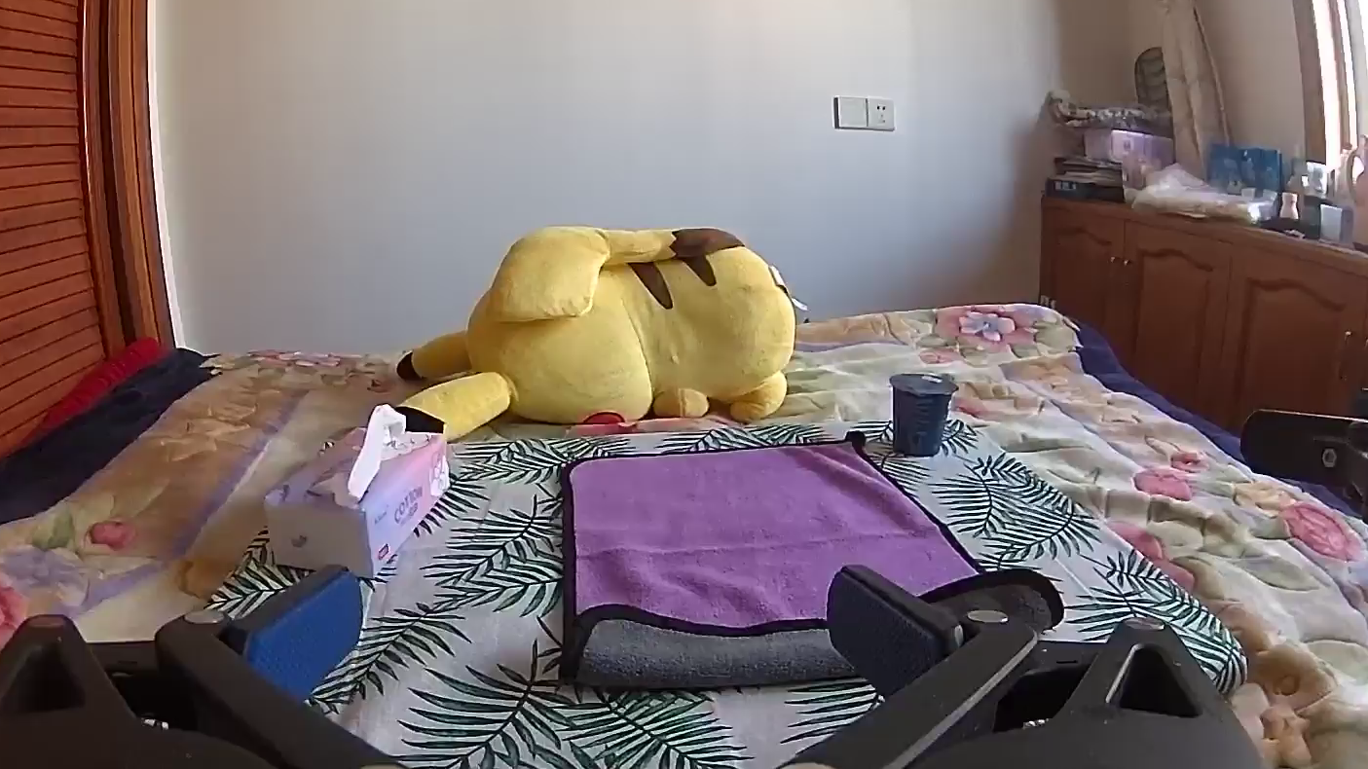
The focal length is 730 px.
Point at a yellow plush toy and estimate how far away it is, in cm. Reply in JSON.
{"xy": [628, 324], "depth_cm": 76.6}
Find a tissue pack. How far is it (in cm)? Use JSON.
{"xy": [362, 495], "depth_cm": 44.9}
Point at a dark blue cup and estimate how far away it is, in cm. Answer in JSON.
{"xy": [920, 399], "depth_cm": 59.5}
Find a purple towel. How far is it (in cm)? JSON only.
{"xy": [703, 566], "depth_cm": 45.0}
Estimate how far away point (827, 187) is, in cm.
166.3
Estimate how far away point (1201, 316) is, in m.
1.10
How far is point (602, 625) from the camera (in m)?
0.36
